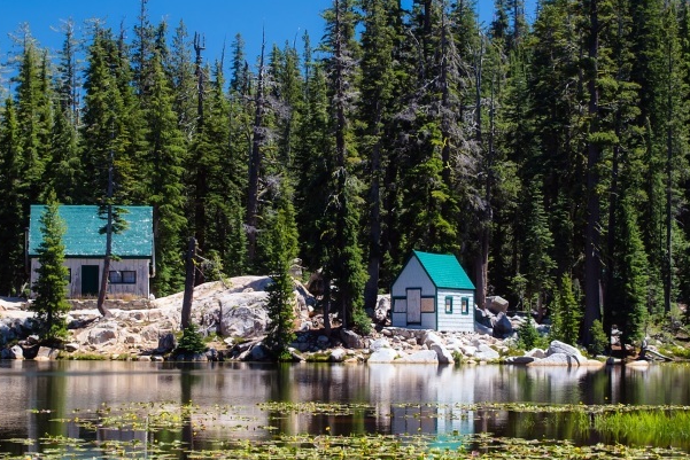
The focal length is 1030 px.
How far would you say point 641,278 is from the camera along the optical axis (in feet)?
190

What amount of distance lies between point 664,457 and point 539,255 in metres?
48.3

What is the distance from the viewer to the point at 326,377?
4176cm

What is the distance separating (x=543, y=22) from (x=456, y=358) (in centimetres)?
2938

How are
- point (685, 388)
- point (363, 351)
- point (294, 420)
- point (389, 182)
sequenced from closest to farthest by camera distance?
point (294, 420) < point (685, 388) < point (363, 351) < point (389, 182)

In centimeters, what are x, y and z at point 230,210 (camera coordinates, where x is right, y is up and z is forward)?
(-825, 140, 7344)

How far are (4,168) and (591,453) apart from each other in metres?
60.6

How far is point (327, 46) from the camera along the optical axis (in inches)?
2334

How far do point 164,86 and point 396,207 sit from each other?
2181 centimetres

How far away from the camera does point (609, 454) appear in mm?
18798

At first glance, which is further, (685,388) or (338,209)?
(338,209)

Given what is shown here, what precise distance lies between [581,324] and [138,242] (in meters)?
27.6

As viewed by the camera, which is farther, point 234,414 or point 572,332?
point 572,332

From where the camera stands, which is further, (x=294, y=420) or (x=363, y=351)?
(x=363, y=351)

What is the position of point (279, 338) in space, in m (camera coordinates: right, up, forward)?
(-3.49, -5.79, 54.67)

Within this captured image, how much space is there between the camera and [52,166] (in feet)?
237

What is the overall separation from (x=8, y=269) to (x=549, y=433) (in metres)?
56.9

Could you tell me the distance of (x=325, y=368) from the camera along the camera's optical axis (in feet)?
161

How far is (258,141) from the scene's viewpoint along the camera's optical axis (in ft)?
221

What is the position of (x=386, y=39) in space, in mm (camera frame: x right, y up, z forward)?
(2477, 11461, 61635)

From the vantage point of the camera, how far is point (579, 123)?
5828 centimetres

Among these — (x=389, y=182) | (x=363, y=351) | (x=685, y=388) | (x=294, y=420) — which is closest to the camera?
(x=294, y=420)

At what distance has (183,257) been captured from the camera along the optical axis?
6989 centimetres
